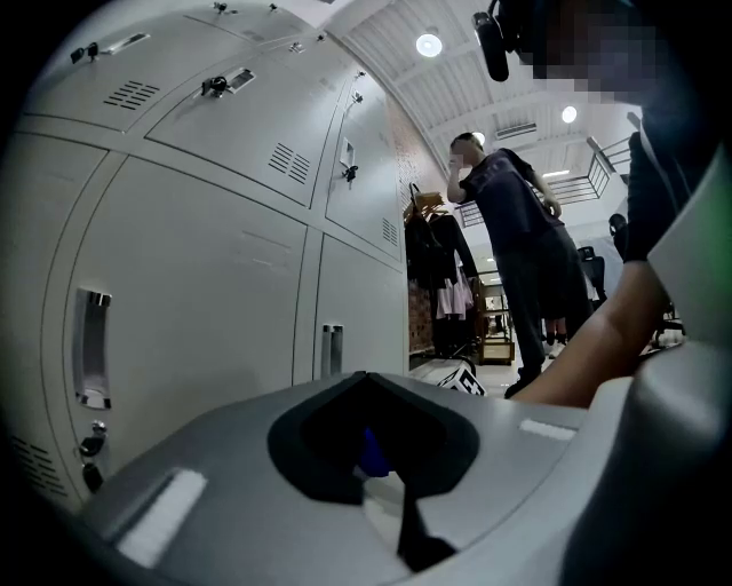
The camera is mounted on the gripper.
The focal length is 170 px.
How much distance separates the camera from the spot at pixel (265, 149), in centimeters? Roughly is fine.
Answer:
about 21 centimeters
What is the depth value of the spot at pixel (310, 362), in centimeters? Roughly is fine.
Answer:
about 23 centimeters
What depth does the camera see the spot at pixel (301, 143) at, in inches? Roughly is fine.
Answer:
about 11 inches
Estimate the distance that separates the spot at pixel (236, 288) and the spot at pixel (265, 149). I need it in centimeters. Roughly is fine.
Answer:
about 23 centimeters
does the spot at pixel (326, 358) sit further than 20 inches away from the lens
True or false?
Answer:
false
